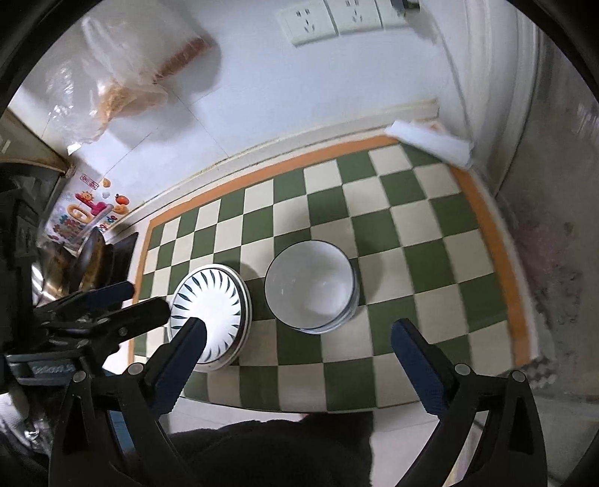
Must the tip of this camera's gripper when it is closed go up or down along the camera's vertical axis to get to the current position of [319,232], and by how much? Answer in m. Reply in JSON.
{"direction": "up", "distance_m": 0.076}

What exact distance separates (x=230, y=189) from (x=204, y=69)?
1.042 ft

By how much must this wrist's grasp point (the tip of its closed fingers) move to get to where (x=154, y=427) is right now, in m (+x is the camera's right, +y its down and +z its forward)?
(-0.042, 0.013, -0.086)

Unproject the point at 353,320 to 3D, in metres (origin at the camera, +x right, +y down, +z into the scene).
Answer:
(0.085, 0.100, 0.338)

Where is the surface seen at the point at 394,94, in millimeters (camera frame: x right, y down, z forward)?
(219, -362, 403)

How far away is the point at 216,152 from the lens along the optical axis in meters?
0.54

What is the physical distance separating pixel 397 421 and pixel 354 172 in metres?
1.07

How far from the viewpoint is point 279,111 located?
1.486ft

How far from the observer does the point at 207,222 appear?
0.55 m

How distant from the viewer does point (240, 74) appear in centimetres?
35.5

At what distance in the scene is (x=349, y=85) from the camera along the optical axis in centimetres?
39.1

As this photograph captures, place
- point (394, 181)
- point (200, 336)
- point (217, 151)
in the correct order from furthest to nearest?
point (217, 151) > point (394, 181) > point (200, 336)

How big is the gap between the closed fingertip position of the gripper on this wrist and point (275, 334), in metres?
0.27

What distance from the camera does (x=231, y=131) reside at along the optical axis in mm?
489

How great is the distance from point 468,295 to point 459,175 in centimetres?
23.7

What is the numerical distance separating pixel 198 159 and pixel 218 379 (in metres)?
0.54

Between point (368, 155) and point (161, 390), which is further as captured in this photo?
point (368, 155)

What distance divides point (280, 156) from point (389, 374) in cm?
52.9

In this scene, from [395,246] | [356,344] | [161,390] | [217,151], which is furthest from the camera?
[217,151]

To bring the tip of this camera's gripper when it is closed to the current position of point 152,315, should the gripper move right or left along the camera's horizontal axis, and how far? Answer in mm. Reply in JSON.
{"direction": "left", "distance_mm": 91}

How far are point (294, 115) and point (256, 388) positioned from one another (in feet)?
1.84

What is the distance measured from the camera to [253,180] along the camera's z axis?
551 millimetres

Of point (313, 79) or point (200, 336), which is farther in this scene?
point (313, 79)

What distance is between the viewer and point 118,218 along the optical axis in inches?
28.77

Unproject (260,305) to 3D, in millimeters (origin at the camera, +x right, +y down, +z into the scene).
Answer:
(-66, 90, 406)

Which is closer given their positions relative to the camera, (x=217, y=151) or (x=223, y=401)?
(x=223, y=401)

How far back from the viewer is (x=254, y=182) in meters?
0.55
